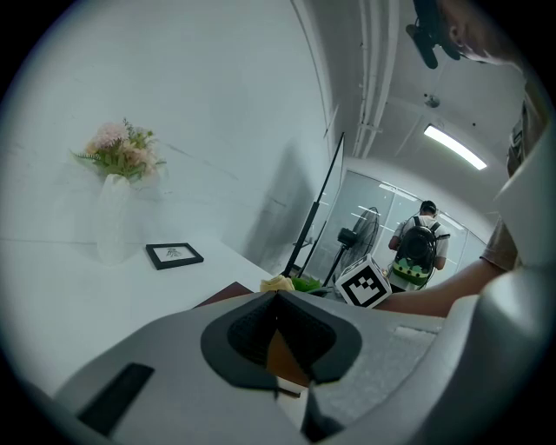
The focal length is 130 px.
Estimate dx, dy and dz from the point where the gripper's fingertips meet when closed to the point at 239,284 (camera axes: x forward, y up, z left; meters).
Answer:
(0.195, -0.104, 0.105)

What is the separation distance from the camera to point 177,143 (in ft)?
0.989

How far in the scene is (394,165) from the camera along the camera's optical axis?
6.839 ft

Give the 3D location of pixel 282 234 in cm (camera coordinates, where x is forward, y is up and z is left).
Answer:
(139.9, -13.0, -5.2)

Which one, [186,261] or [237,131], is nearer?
[186,261]

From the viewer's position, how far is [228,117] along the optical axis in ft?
1.302

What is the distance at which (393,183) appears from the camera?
6.876ft

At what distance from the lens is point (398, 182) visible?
6.765 feet

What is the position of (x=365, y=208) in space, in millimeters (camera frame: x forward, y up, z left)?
(2326, 280, -1738)

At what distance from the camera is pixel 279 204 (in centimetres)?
105.9

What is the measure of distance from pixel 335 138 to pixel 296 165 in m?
1.445

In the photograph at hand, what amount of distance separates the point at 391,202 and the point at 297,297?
10.092 feet

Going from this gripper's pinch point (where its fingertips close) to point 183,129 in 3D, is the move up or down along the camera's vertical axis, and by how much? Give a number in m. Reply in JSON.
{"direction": "up", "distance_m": 0.334}

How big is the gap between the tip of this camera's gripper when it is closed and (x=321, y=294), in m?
0.176

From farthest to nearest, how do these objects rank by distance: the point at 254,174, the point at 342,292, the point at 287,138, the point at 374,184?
the point at 374,184, the point at 287,138, the point at 254,174, the point at 342,292

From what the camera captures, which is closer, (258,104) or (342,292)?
(342,292)

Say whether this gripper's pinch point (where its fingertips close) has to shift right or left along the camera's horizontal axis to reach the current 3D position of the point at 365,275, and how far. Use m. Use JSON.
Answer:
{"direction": "right", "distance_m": 0.119}

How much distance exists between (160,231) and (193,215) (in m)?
0.134

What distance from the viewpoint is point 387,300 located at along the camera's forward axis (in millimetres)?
149

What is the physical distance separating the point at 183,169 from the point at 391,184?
3194 millimetres

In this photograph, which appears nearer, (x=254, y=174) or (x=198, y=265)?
(x=198, y=265)

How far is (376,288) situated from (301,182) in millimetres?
1233

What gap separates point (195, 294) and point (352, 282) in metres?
0.333

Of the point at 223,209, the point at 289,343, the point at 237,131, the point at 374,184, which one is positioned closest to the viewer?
the point at 289,343

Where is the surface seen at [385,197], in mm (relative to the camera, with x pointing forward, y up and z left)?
(2181, 491, -2151)

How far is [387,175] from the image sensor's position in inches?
84.55

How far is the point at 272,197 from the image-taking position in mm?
918
